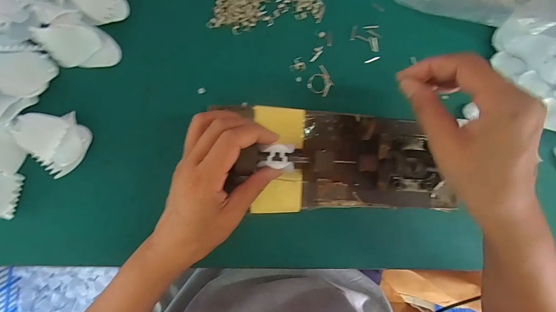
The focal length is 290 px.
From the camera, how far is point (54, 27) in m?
0.249

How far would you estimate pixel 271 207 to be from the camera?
0.988 ft

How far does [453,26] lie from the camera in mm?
315

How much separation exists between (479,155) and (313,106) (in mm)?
161

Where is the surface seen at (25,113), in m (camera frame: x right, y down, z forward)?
(-0.222, -0.037, 0.256)

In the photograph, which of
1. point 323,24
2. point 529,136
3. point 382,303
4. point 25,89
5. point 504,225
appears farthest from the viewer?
point 382,303

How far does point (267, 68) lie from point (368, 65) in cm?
11.2

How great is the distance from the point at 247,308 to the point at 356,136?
0.678 feet

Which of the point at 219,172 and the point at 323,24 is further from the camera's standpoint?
the point at 323,24

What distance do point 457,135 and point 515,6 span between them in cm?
24.3

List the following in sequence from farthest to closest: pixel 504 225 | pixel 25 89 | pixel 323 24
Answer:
pixel 323 24
pixel 25 89
pixel 504 225

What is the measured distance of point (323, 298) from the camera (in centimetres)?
31.0

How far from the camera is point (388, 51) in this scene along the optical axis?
321 mm

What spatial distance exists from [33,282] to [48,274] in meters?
0.060

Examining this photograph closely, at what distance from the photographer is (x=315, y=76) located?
0.313 metres

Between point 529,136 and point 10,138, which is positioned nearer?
point 529,136

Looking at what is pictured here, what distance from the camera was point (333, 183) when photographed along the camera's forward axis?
0.309 m

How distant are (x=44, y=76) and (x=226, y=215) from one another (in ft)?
0.679

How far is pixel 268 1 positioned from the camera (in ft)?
0.987

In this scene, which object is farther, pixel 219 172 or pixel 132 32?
pixel 132 32

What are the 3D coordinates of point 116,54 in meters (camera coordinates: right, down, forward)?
(-0.155, -0.097, 0.279)

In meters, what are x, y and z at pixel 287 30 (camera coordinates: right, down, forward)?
(0.010, -0.133, 0.307)

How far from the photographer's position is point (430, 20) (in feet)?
1.043
